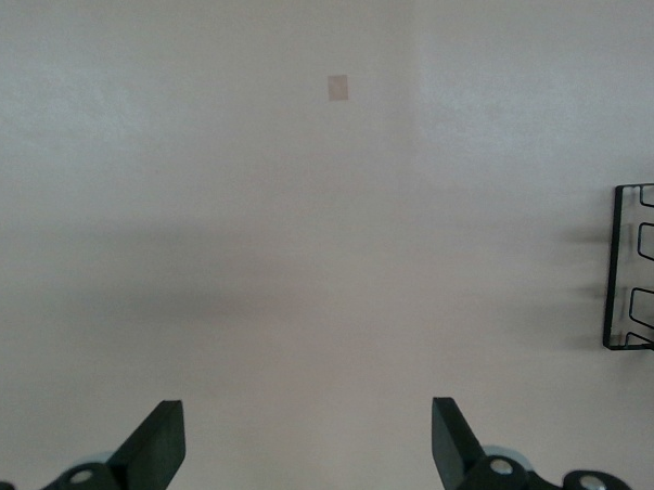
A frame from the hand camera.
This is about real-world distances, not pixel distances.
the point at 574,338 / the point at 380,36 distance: 19in.
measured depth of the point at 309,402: 24in.
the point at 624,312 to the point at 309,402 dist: 18in.
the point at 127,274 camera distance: 22in.
